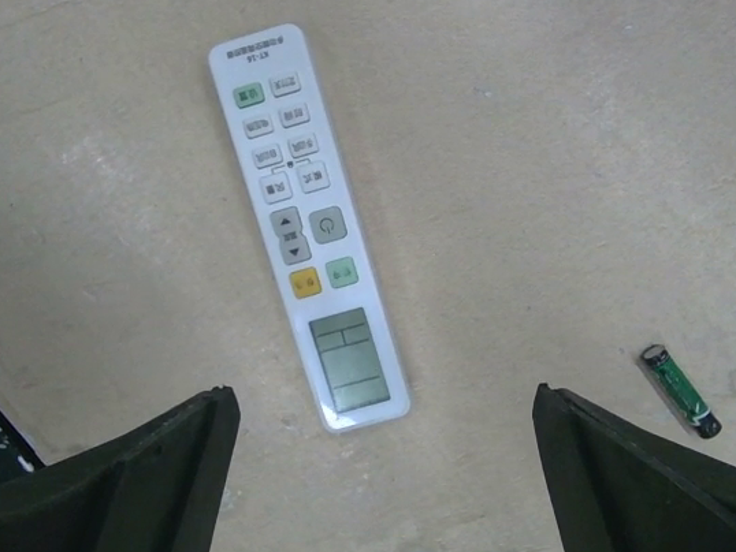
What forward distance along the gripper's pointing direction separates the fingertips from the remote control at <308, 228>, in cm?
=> 7.9 cm.
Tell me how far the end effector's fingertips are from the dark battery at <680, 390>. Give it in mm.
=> 145 mm.
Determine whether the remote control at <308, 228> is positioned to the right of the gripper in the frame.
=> No.
